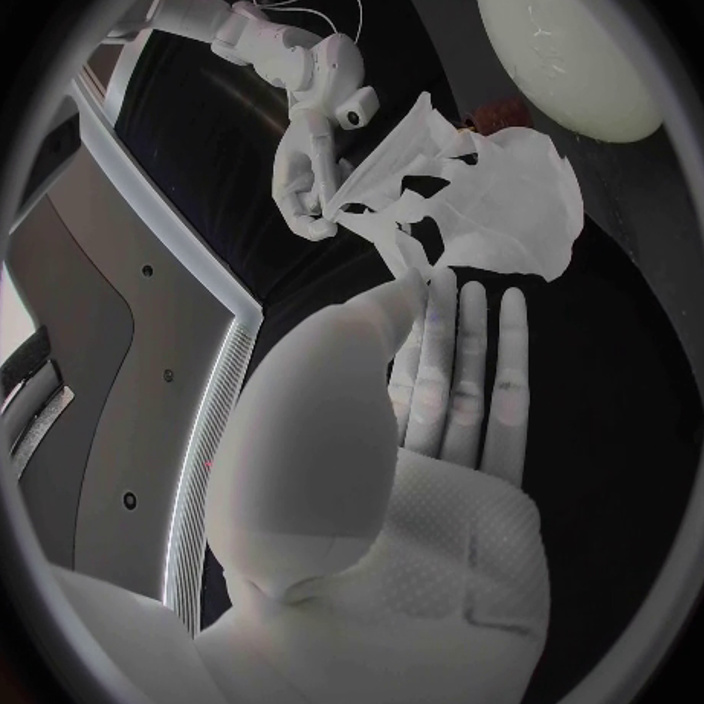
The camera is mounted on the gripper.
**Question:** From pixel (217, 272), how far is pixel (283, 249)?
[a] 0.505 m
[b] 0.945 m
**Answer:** a

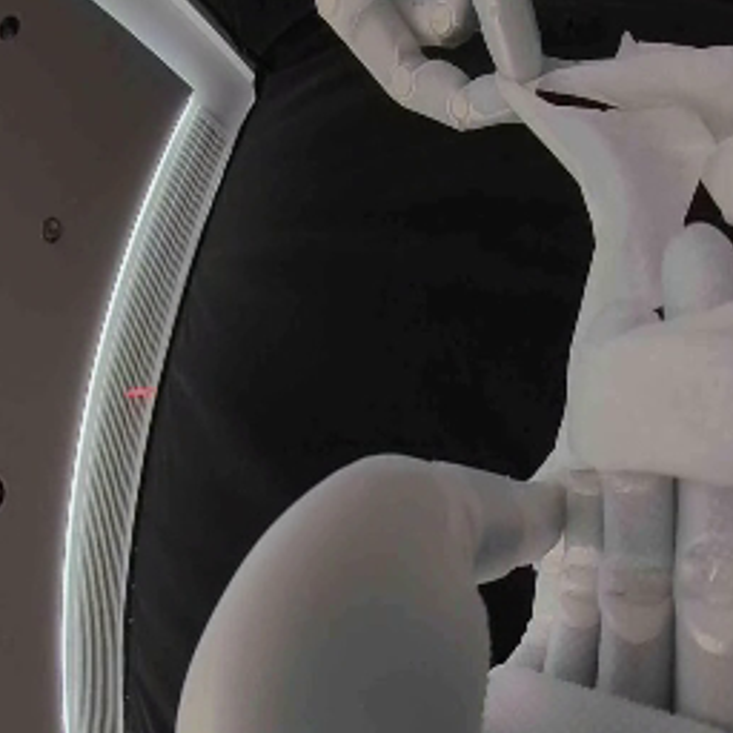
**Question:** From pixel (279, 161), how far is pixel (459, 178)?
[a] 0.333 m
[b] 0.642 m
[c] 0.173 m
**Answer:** b

